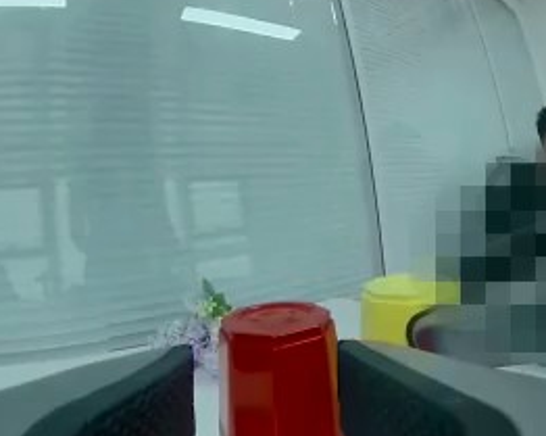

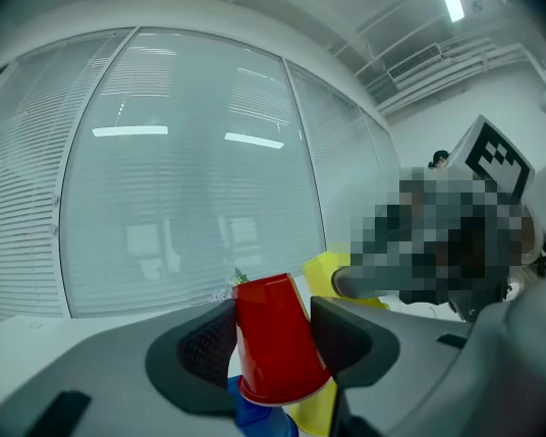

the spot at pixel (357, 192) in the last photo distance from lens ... 104.6 cm
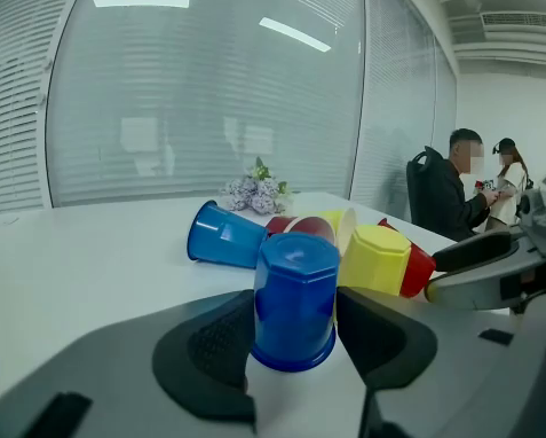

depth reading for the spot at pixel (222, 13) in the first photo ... 60.4 cm
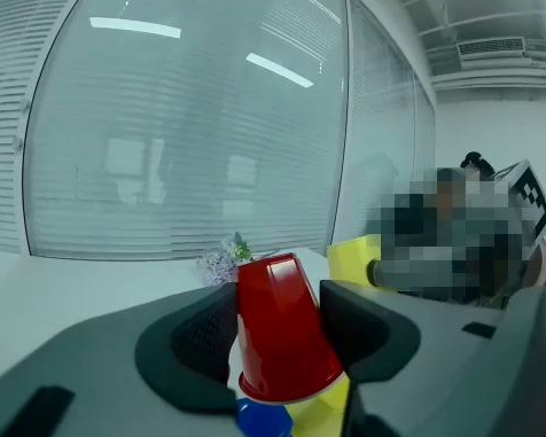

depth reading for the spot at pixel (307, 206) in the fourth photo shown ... 67.0 cm
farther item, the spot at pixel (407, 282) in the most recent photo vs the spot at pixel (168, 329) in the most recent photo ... The spot at pixel (407, 282) in the most recent photo
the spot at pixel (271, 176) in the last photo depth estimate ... 55.1 cm
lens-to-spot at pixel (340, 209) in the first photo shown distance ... 74.1 cm
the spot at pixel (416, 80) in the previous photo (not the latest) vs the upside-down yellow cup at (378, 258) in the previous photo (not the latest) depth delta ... 63.5 cm
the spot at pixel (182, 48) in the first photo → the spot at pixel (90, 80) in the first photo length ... 19.1 cm
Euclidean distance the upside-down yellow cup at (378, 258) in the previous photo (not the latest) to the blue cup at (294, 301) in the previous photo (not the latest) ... 6.6 cm
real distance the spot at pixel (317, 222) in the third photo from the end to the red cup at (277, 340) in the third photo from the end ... 72.2 cm
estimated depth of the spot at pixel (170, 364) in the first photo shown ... 7.9 cm
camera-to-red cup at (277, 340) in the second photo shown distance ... 8.1 cm
